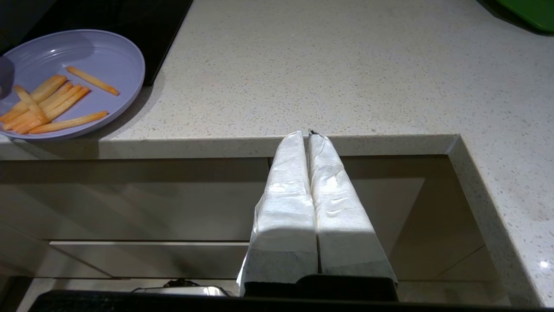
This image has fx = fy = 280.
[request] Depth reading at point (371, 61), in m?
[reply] 0.389 m.
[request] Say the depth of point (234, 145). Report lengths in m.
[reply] 0.338 m.
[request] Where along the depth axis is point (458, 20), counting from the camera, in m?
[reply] 0.430 m.
